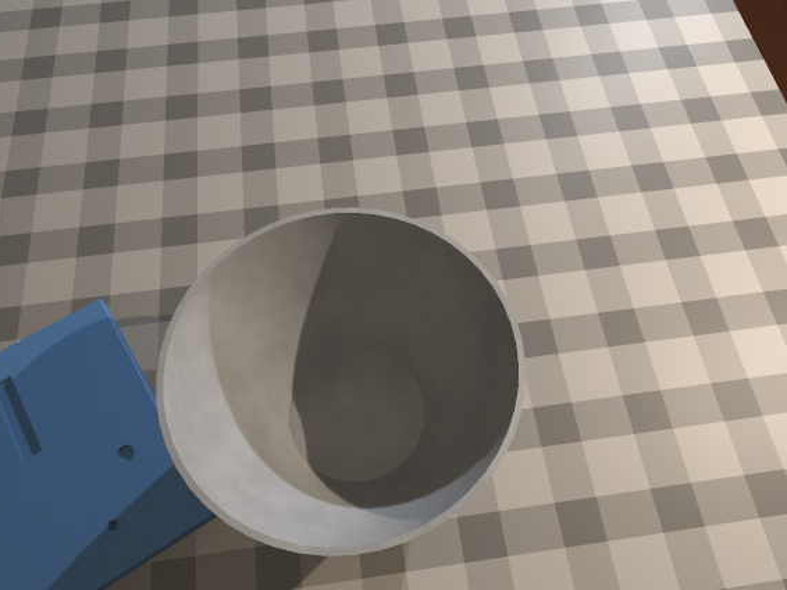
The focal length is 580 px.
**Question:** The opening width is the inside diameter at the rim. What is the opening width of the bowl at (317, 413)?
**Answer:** approx. 16.2 cm

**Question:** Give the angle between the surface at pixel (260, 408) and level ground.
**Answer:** approx. 60 deg

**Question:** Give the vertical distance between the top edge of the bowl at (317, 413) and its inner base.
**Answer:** approx. 8.8 cm

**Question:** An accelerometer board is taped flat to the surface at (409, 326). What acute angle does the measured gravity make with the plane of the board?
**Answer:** approx. 29 deg

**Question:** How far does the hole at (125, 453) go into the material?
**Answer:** approx. 0.3 cm

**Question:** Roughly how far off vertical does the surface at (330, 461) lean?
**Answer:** approx. 90 deg

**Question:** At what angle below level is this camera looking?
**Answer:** approx. 63 deg

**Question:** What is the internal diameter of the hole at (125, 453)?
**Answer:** approx. 1.0 cm

